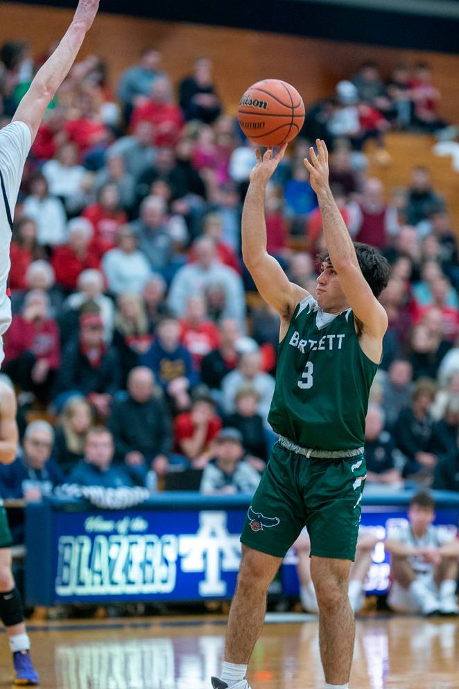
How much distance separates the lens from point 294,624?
1226cm

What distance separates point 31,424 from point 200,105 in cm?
875

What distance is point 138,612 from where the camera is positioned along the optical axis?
12.8m

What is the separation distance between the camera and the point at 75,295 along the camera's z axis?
15452 millimetres

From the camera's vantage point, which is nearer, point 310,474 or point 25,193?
point 310,474

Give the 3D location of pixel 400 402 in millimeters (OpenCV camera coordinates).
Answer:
(2086, 703, 16994)

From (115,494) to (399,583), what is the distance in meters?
2.97

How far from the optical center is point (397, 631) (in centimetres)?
1167

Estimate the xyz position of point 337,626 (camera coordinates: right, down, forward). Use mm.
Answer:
(458, 1196, 5896)

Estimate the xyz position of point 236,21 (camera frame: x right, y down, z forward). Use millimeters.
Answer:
(121, -5937, 25752)

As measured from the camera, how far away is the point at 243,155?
2017cm

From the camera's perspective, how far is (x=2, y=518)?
8.45 m

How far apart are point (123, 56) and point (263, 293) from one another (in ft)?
57.8

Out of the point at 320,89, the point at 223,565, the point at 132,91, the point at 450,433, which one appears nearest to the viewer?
the point at 223,565

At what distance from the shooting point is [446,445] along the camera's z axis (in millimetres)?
16051

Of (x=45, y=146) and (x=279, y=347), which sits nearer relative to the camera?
(x=279, y=347)

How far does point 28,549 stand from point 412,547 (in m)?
3.69

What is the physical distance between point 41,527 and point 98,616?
3.83ft

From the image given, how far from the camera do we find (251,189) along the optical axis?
20.9 feet

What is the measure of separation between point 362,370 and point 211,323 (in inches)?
416

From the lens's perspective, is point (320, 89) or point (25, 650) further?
point (320, 89)

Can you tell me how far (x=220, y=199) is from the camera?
18.5m

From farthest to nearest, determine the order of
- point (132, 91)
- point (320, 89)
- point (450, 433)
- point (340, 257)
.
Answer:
point (320, 89) > point (132, 91) > point (450, 433) > point (340, 257)
